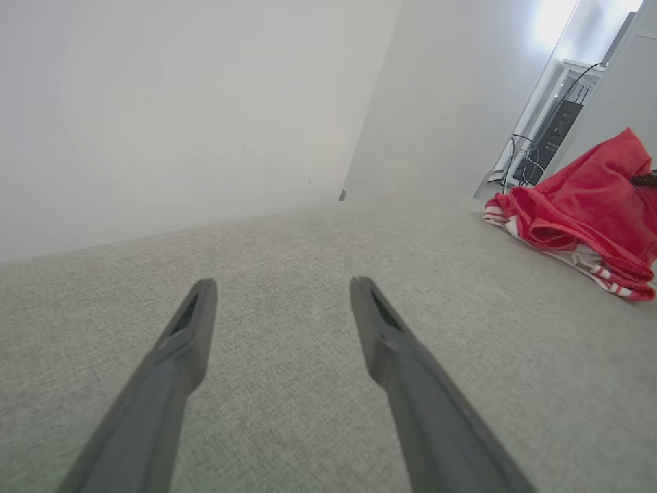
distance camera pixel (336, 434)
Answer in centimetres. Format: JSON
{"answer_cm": 15.2}
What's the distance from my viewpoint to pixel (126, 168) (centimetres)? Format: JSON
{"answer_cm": 36.8}
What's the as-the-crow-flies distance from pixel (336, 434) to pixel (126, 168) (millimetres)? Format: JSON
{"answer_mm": 369}
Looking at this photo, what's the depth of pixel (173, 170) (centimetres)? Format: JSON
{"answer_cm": 41.4}
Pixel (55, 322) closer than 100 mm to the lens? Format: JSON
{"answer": false}
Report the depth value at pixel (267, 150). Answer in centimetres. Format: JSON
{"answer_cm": 50.7}
